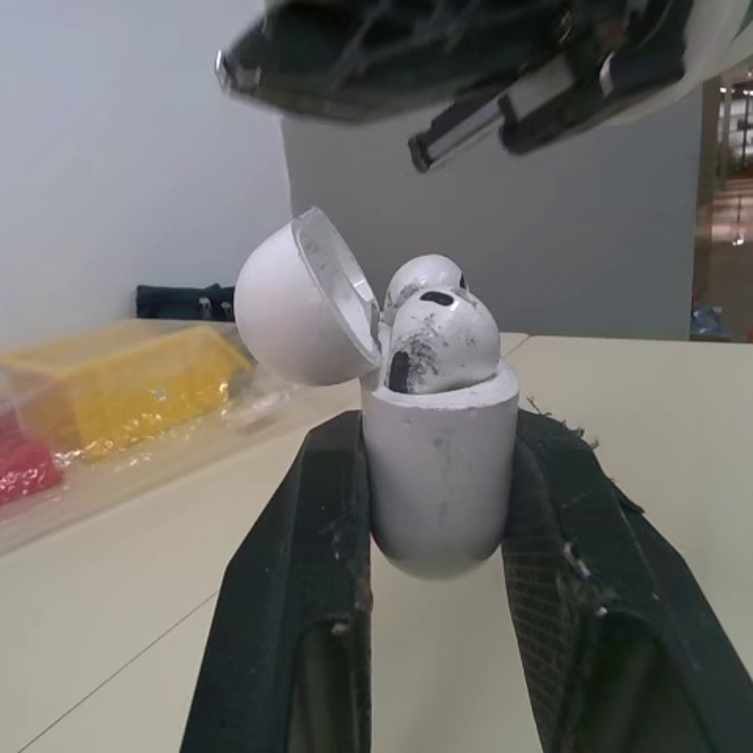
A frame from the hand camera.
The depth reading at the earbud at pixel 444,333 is 7 centimetres.
